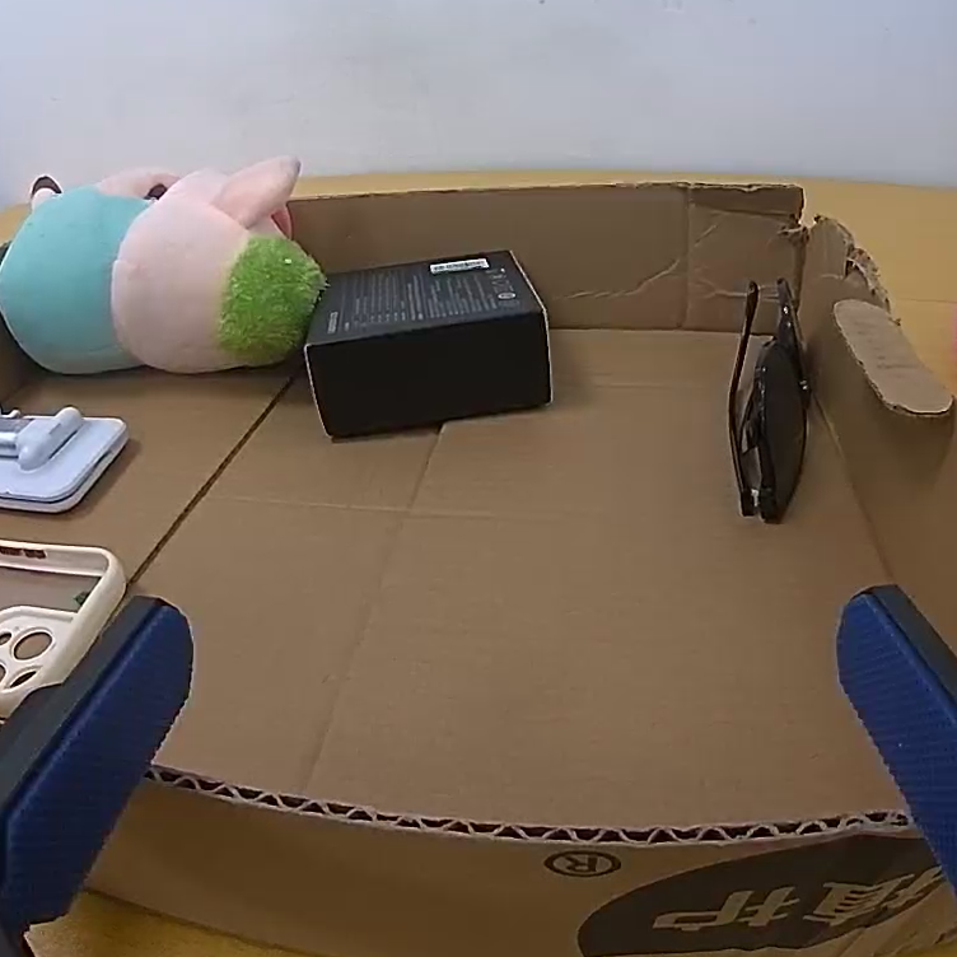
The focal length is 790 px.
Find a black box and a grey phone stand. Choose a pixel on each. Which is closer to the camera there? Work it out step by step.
Black box: pixel (435, 340), depth ≈ 31.8 cm
Grey phone stand: pixel (13, 458), depth ≈ 28.4 cm
Comparison: 28.4 < 31.8
Closer: grey phone stand
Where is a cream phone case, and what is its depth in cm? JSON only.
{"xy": [0, 617], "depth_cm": 21.6}
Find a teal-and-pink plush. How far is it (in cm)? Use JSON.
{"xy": [140, 283], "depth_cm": 33.9}
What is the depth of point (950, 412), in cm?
20.4
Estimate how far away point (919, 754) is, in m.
0.076
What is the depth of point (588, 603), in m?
0.232
